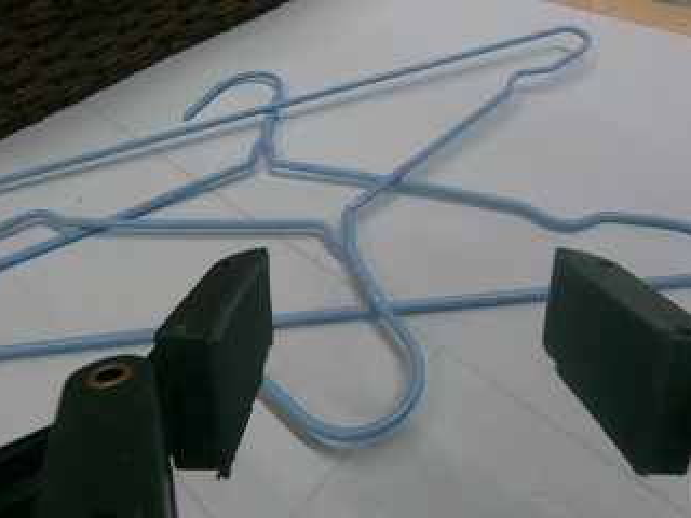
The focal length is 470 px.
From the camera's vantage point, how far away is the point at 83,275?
0.214 meters

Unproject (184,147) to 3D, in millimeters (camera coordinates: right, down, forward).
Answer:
(-91, -63, 270)

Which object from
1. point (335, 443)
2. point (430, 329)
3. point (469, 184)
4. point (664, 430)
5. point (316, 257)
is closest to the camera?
point (664, 430)

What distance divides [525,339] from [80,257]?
0.198m

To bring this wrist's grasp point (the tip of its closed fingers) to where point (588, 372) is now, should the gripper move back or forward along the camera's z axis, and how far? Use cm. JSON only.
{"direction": "back", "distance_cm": 2.7}

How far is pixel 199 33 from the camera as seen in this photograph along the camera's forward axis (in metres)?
0.350

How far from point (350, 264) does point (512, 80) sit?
16.8cm

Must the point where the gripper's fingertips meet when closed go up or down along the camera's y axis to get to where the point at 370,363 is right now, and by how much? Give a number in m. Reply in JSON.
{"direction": "down", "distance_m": 0.030}

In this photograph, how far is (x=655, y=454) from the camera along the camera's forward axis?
7.0 centimetres

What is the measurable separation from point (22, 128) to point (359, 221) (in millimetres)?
228

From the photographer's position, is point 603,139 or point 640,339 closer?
point 640,339

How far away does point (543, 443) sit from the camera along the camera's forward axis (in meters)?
0.147

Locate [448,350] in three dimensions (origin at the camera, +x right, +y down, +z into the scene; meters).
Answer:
(0.038, 0.034, 0.172)

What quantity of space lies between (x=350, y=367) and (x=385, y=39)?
0.256 meters

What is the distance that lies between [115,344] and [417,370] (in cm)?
11.8

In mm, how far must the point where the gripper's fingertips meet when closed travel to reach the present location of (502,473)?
75

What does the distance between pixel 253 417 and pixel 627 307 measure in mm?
127

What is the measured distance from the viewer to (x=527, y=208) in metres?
0.213

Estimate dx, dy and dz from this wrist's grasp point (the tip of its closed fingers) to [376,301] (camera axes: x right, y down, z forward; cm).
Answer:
(-0.1, 0.8, 7.5)

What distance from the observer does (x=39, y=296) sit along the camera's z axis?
208 mm

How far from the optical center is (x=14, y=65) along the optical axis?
0.279 m

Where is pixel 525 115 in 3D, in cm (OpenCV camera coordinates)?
(10.3, -8.2, 26.2)

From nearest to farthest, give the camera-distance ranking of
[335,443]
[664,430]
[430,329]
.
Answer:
[664,430]
[335,443]
[430,329]

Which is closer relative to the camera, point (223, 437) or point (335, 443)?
point (223, 437)

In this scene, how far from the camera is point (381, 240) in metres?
0.211

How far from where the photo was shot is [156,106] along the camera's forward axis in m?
0.301

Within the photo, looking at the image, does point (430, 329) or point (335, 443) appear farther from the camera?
point (430, 329)
